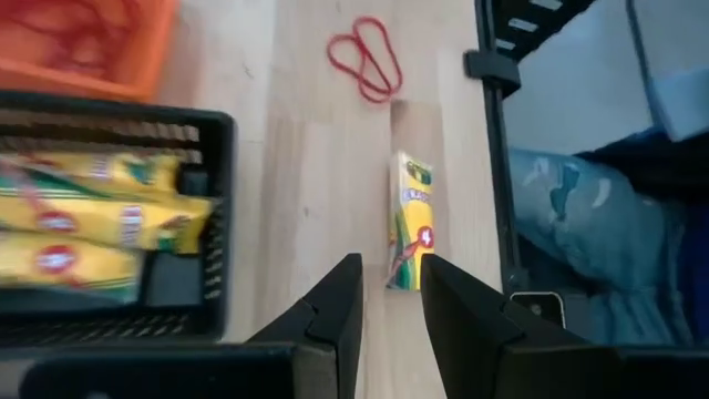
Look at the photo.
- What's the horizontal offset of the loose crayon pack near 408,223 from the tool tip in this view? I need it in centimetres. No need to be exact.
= right by 2
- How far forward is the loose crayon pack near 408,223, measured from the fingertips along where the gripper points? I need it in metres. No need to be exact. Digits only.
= 0.12
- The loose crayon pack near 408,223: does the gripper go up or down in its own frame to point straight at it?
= down
